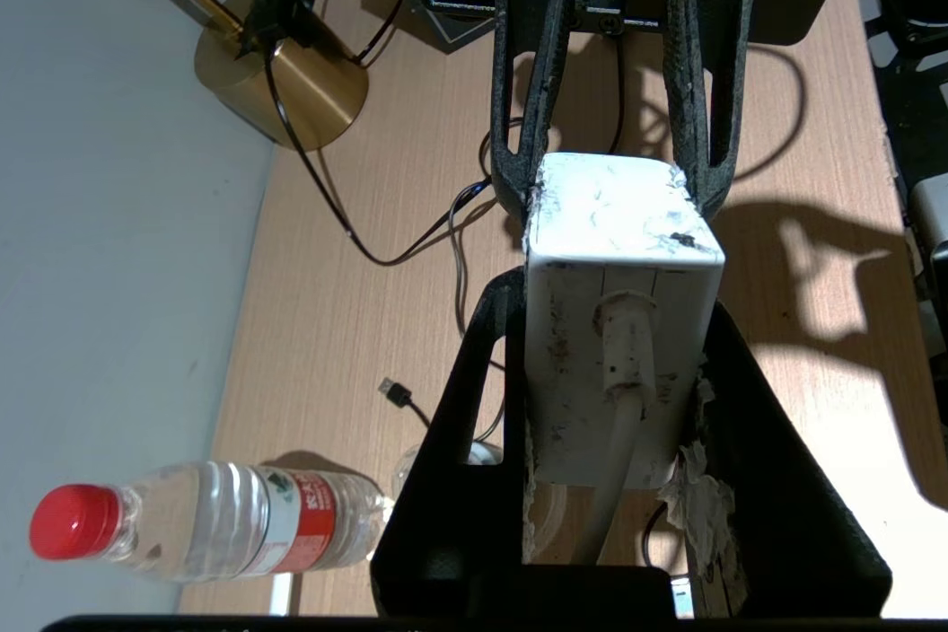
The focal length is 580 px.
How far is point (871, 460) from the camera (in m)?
0.340
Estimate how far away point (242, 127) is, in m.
0.620
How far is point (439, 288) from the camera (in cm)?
49.5
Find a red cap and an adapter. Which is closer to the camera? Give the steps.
Red cap: at (74, 522), depth: about 27.2 cm
Adapter: at (618, 346), depth: about 8.3 cm
Depths: 8.3 < 27.2
Answer: adapter
